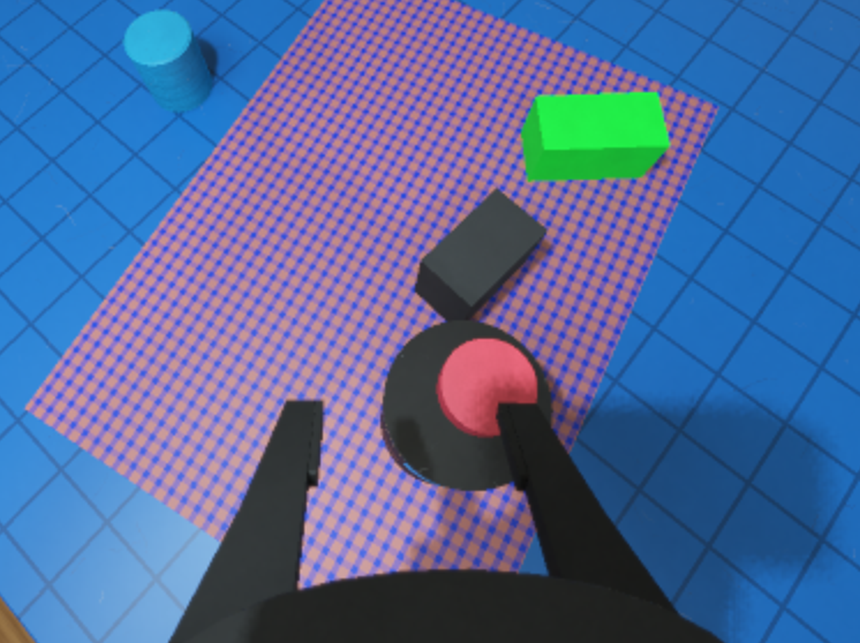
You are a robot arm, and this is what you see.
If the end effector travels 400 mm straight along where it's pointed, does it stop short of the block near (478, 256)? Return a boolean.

False

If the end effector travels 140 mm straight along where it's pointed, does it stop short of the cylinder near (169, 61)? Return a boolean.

True

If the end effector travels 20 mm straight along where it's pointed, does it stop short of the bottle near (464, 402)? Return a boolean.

True

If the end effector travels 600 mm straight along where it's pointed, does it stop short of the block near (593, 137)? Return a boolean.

False

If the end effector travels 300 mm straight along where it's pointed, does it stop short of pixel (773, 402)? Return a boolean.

False

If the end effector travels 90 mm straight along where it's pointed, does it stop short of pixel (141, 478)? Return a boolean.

True

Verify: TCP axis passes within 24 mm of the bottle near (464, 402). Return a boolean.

False

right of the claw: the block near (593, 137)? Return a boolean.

True

